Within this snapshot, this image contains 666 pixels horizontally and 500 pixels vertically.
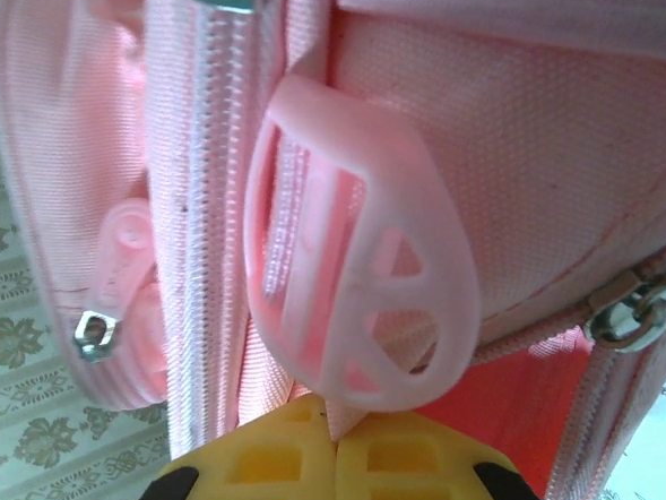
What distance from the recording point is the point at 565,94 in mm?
66

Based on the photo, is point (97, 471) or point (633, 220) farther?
point (97, 471)

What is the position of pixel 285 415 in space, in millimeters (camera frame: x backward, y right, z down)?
(-79, -9, 30)

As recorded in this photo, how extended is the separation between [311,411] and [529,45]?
2.75 inches

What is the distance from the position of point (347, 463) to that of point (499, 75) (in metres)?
0.062

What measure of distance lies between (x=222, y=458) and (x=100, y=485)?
680mm

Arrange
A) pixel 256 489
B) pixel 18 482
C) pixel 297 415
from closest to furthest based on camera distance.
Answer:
pixel 256 489, pixel 297 415, pixel 18 482

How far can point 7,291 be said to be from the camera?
56.3 cm

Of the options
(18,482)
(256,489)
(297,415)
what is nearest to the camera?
(256,489)

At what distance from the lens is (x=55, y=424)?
1.904 ft

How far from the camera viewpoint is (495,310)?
79 mm

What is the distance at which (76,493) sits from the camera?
1.926 ft

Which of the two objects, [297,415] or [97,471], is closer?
[297,415]

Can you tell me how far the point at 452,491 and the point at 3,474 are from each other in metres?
0.706

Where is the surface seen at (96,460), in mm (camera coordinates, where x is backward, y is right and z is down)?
(-598, -324, 289)

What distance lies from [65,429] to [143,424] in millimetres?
98

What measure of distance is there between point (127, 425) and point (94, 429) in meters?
0.041

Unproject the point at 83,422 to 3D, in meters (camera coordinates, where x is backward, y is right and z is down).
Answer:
(-0.594, -0.340, 0.235)

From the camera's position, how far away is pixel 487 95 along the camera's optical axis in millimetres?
68

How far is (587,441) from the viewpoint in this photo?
10.0 centimetres

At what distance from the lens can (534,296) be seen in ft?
0.253

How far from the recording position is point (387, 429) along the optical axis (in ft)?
0.241

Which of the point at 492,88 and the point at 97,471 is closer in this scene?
the point at 492,88
